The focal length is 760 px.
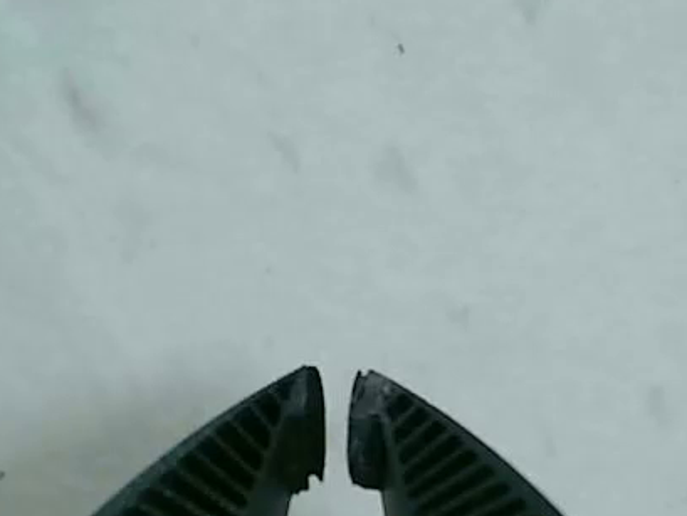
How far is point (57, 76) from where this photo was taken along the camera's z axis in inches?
6.01

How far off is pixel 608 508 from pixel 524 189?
0.070 metres

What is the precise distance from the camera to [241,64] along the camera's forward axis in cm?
16.1

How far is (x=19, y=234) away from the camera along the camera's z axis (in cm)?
14.5

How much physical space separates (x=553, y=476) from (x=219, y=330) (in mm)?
75

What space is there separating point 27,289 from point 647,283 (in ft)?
0.423

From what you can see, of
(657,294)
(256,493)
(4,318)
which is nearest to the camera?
(256,493)

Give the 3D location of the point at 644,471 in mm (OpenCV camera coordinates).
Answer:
(64, 45, 159)

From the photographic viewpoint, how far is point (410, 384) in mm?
154

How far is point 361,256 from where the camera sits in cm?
15.7

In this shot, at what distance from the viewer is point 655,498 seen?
0.520ft

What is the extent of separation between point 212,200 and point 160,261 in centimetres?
1.6

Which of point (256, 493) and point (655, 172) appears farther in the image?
point (655, 172)

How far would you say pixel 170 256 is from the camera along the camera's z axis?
0.149 m

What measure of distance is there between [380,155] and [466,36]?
0.116 ft

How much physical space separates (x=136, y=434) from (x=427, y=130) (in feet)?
0.284

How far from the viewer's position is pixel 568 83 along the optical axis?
17.6 cm

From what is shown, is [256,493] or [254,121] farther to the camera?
[254,121]

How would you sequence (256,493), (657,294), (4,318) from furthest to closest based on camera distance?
(657,294)
(4,318)
(256,493)

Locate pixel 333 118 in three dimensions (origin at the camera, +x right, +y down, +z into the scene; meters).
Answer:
(-0.002, -0.029, 0.162)

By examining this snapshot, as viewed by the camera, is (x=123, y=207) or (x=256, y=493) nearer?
(x=256, y=493)

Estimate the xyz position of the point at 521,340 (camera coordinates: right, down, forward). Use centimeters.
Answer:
(3.8, 1.7, 16.0)

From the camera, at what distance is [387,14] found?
0.170 metres
